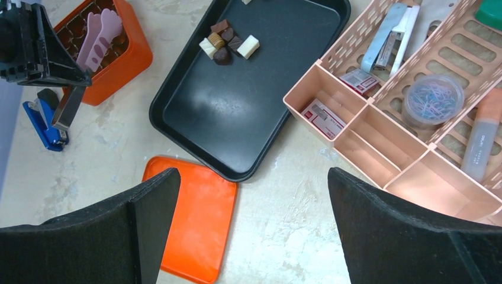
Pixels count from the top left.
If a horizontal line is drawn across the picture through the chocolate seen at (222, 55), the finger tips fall below it.
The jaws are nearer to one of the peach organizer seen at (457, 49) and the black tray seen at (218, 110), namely the black tray.
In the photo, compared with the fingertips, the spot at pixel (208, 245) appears lower.
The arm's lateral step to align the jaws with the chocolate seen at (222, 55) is 5.8 cm to the left.
